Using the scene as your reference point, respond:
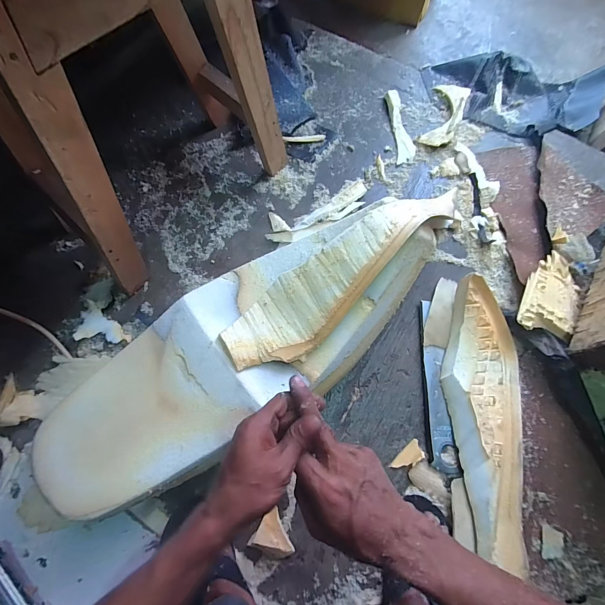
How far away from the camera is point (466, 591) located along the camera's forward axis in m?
0.267

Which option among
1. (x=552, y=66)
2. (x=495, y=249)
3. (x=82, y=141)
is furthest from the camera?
(x=552, y=66)

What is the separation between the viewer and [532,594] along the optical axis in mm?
275

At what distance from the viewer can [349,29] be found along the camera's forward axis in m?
1.120

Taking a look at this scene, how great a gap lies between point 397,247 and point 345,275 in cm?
8.5

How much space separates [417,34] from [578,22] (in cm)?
58.8

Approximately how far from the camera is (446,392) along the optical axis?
1.911 feet

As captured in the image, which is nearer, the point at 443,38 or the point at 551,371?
the point at 551,371

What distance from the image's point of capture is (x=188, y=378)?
469 millimetres

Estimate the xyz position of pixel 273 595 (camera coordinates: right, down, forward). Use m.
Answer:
(-0.044, 0.447, 0.488)

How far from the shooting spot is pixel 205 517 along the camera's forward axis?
27.1cm

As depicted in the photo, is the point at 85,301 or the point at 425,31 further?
the point at 425,31

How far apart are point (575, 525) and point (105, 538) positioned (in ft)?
2.394

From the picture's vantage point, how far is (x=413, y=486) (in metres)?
0.536

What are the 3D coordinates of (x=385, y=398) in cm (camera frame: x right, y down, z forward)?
(15.3, 17.7, 59.0)

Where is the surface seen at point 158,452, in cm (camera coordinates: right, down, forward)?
(-19.9, 20.9, 44.4)

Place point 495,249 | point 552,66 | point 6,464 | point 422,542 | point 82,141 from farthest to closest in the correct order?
point 552,66 → point 495,249 → point 6,464 → point 82,141 → point 422,542

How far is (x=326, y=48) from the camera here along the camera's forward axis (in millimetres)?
876

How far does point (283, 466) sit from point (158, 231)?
57.9 centimetres

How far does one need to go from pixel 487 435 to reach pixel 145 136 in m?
0.946

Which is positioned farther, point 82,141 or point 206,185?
point 206,185

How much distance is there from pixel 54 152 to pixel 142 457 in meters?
0.397

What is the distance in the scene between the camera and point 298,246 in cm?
54.3
